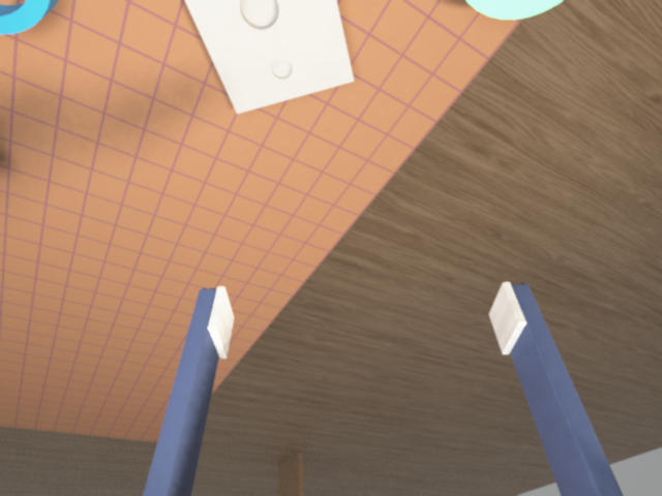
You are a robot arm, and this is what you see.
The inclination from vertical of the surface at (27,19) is 90°.
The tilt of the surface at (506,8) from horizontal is 0°.
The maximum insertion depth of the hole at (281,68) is 4 mm.
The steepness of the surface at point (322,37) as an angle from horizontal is 0°.
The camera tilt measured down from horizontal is 43°.
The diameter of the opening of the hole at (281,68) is 17 mm.
